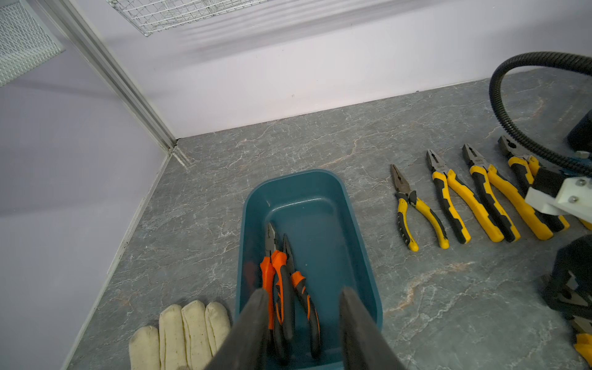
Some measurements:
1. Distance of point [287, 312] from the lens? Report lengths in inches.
Approximately 10.4 inches.
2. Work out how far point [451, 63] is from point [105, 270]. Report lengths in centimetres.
Approximately 86.2 centimetres.
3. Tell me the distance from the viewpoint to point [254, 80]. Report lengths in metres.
Approximately 0.529 metres.
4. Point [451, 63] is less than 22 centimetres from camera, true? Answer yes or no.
No.
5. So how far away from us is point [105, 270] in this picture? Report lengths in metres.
Approximately 0.398 metres.
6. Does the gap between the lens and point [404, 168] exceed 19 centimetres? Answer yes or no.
Yes.
